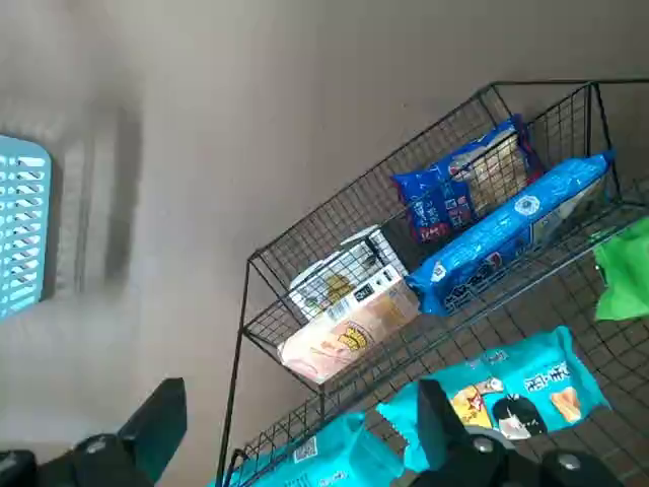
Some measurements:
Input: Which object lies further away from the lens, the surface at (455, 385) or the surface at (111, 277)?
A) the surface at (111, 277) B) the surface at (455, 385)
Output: A)
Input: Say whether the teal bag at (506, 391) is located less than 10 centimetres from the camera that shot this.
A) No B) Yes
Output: A)
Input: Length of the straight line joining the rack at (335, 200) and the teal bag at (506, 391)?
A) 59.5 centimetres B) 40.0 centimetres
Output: B)
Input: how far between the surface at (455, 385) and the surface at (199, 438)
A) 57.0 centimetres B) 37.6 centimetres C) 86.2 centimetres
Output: A)
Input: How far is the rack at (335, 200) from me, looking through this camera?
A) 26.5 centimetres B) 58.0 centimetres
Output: B)
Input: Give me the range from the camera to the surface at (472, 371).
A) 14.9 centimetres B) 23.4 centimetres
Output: B)
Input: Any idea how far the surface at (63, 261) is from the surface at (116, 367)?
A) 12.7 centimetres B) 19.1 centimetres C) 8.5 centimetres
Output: B)
